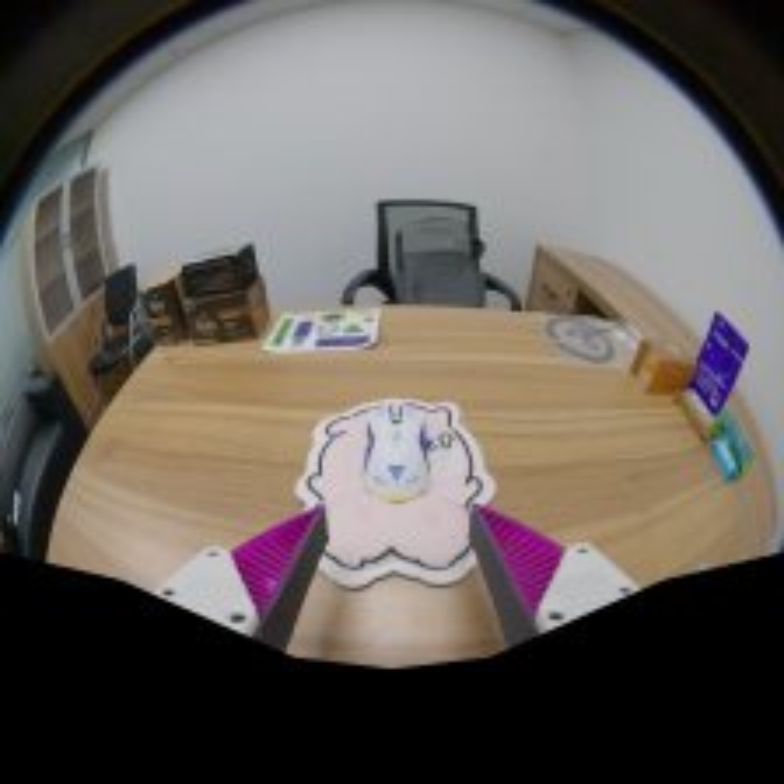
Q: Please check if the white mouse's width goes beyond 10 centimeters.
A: Nope
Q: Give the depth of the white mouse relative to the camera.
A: 28.2 centimeters
